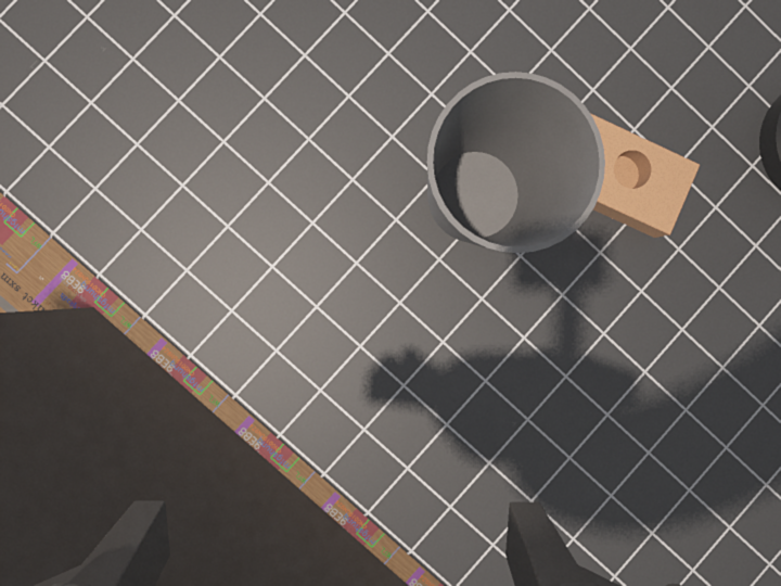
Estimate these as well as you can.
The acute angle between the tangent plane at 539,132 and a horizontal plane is 82 degrees.
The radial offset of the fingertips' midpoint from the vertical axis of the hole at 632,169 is 0.227 metres.
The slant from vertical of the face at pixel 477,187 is 90 degrees.
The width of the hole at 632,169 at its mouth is 0.025 metres.
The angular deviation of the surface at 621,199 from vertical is 90 degrees.
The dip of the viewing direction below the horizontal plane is 86 degrees.
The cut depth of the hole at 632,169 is 0.018 metres.
